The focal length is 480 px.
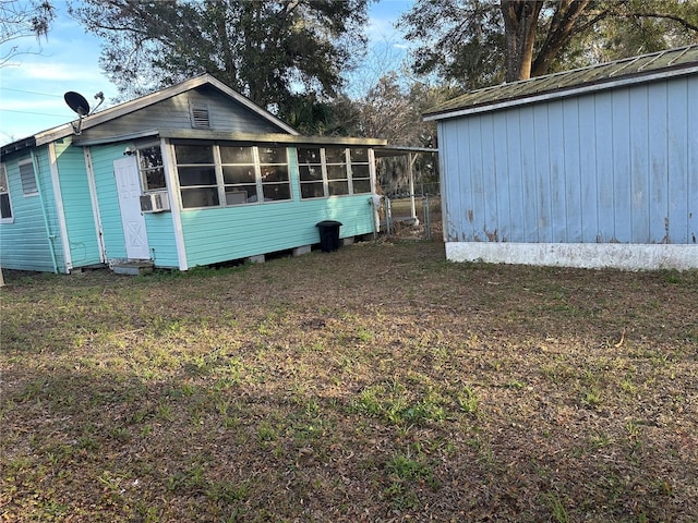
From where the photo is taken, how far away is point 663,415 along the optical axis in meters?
2.73

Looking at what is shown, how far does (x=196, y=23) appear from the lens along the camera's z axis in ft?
54.5

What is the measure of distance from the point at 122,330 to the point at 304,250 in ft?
20.0

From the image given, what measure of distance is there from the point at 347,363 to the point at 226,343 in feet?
4.27

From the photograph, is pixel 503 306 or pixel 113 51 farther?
pixel 113 51

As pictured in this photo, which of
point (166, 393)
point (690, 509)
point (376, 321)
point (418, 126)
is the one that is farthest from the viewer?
point (418, 126)

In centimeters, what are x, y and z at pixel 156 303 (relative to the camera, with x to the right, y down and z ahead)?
(-255, 56, 637)

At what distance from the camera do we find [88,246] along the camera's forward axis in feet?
31.9

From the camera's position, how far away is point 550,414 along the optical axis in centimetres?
282

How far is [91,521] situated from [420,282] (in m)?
5.06

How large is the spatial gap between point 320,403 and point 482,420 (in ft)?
3.38

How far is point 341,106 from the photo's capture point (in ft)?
67.0

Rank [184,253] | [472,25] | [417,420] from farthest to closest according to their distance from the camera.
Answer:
1. [472,25]
2. [184,253]
3. [417,420]

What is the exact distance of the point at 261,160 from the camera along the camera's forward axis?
390 inches

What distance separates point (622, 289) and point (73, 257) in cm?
948

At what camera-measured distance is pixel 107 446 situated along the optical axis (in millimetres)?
2822

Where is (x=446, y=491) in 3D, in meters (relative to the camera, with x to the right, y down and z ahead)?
(0.46, 1.08, 2.26)

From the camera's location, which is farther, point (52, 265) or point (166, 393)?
point (52, 265)

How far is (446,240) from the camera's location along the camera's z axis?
8.06 metres

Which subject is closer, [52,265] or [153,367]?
[153,367]

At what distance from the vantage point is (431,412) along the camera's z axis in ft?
9.61

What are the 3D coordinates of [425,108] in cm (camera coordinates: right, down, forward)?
(390, -778, 2441)

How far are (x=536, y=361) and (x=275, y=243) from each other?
729cm
